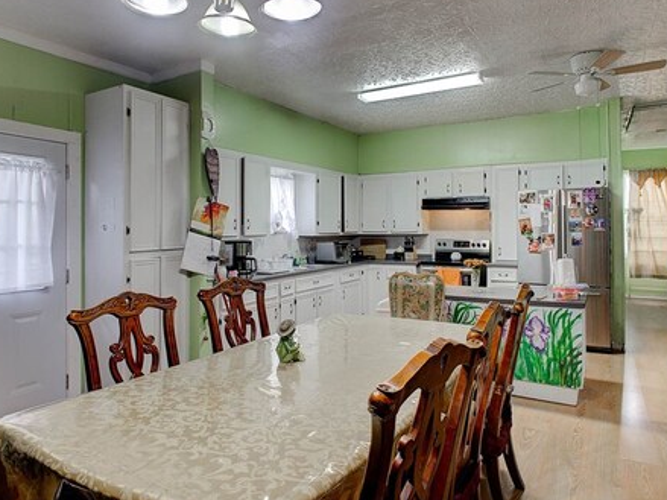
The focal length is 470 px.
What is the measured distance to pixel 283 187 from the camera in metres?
5.51

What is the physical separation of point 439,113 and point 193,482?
200 inches

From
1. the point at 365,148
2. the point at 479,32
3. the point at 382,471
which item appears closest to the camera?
the point at 382,471

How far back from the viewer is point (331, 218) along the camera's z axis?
5.99 metres

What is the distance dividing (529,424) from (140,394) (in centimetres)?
267

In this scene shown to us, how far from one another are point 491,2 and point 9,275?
343cm

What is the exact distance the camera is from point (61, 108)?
3253mm

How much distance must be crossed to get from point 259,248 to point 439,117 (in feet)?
8.78

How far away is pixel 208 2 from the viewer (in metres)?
2.64

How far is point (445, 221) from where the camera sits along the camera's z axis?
6274 millimetres

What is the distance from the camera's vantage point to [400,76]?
13.2ft

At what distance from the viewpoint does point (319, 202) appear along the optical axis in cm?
572

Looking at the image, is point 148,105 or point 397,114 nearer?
point 148,105

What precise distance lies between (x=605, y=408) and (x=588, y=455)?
0.88 meters

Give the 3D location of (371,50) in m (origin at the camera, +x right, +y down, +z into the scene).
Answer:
(0.28, -1.48, 3.42)

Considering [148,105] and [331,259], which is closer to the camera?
[148,105]

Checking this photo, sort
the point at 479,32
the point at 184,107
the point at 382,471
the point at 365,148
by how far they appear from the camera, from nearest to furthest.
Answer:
1. the point at 382,471
2. the point at 479,32
3. the point at 184,107
4. the point at 365,148

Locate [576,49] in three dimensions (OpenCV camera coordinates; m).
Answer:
(1.77, -1.47, 3.43)

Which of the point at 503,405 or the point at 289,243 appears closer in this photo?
the point at 503,405

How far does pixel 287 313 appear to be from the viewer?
15.3 feet

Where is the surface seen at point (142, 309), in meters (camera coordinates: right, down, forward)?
(-0.82, 0.25, 1.99)

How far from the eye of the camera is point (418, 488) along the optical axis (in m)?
1.16

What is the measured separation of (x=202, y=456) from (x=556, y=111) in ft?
17.9
